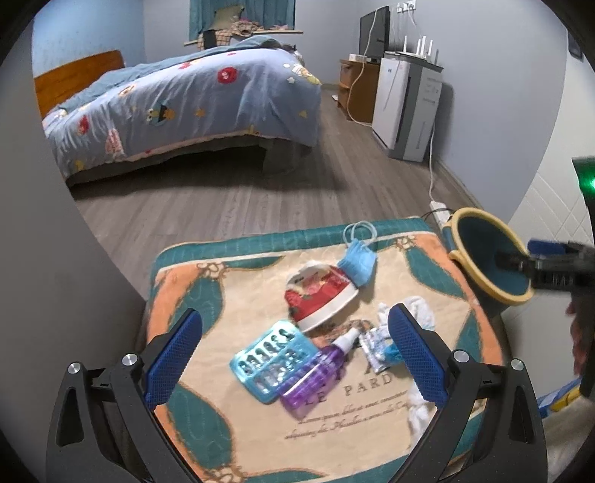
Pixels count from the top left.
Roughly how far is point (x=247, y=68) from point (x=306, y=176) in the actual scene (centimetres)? 52.1
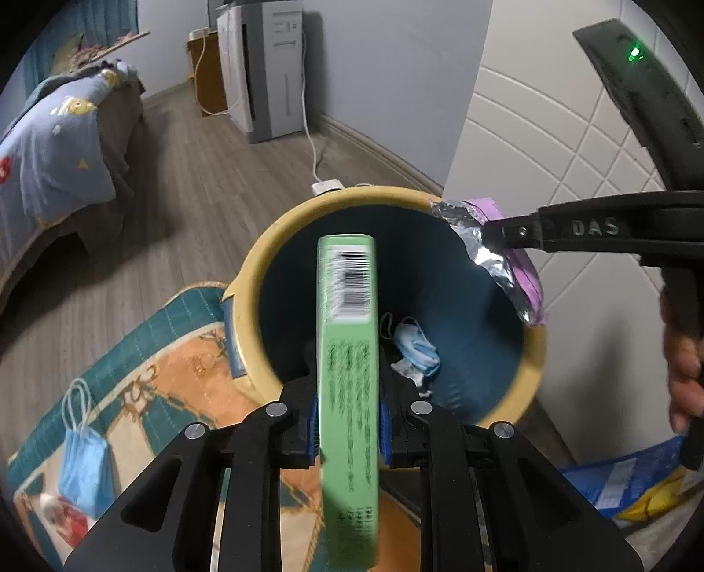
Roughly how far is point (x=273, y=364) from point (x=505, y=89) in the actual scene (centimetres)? 39.7
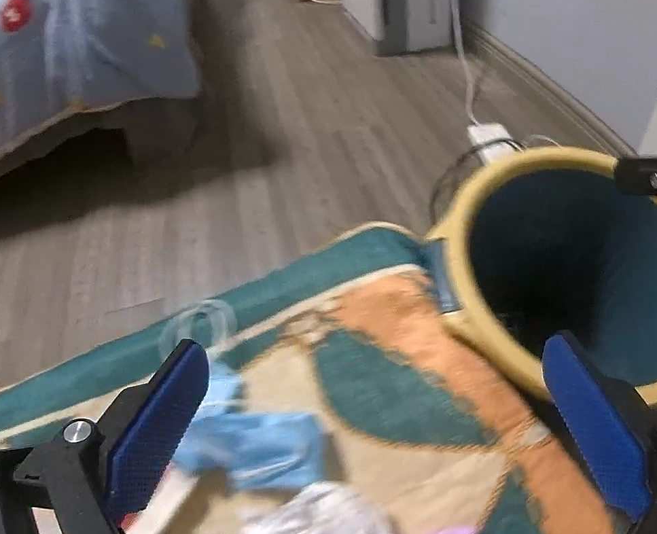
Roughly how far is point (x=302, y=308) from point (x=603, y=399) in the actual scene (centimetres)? 24.6
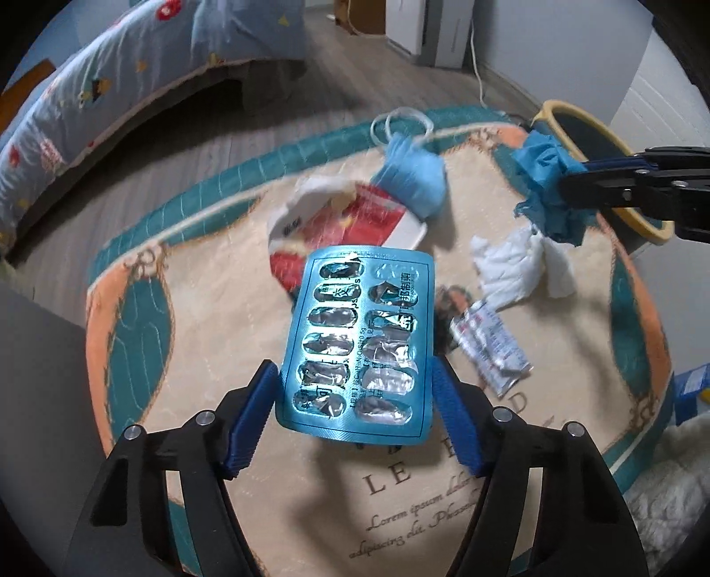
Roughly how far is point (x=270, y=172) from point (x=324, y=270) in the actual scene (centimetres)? 11.8
